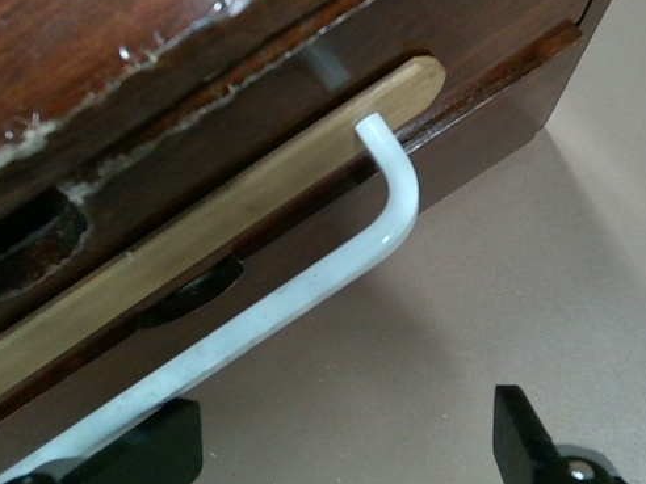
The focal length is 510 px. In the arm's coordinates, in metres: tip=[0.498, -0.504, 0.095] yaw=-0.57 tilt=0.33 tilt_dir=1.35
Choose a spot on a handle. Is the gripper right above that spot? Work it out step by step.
Handle: at (369, 247)
Where the gripper would land: (380, 381)
Gap right in the picture ≈ 0.016 m (measured parallel to the ground, though from here the point appears left of the landing spot)
Gap up in the picture ≈ 0.046 m
Picture right, in the arm's axes = (cos(yaw), sin(yaw)) = (cos(-0.57), sin(-0.57)) = (0.842, -0.540)
Picture up, in the arm's axes = (-sin(yaw), cos(yaw)) = (0.540, 0.842)
Move = gap right · picture right + gap up · picture up = 0.016 · (0.842, -0.540) + 0.046 · (0.540, 0.842) = (0.038, 0.030) m
Goal = tip + move = (0.498, -0.504) + (0.038, 0.030) = (0.536, -0.474) m
Distance to move = √(0.038² + 0.030²) = 0.048 m
Lined up (within 0.02 m)? 0.048 ≥ 0.02, so no
